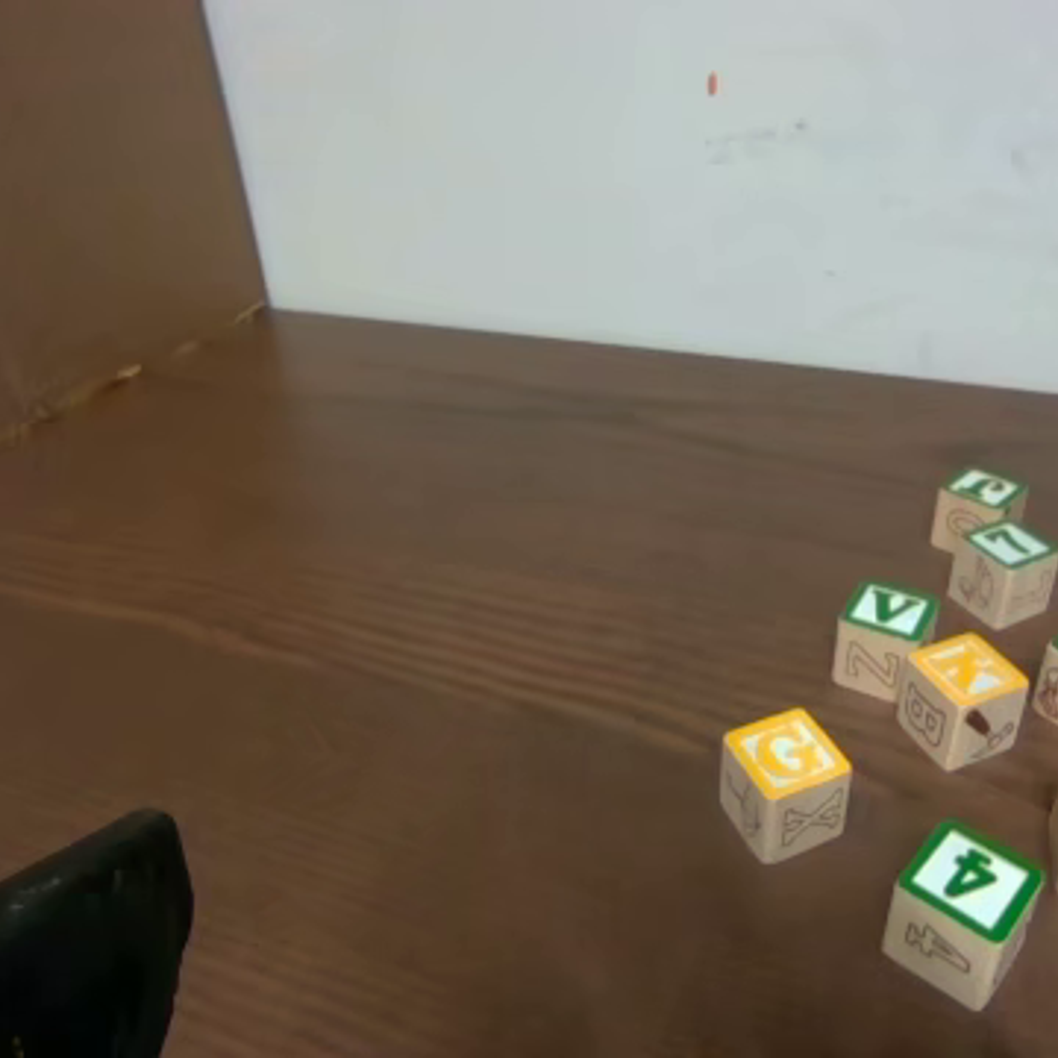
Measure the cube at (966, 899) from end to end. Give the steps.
True span ≈ 4.1 cm
Endpoints: (922, 978), (998, 845)
Span in the image = sqrt((998 - 922)^2 + (978 - 845)^2) = 153 px
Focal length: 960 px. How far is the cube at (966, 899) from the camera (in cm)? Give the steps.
Depth = focal length * true span / span in the image = 960 * 4.1 / 153 = 25.7 cm
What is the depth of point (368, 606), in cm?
41.0
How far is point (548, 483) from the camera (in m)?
0.497
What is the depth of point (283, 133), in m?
0.661
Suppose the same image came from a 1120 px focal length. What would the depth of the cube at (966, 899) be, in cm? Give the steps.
Depth = focal length * true span / span in the image = 1120 * 4.1 / 153 = 30.0 cm
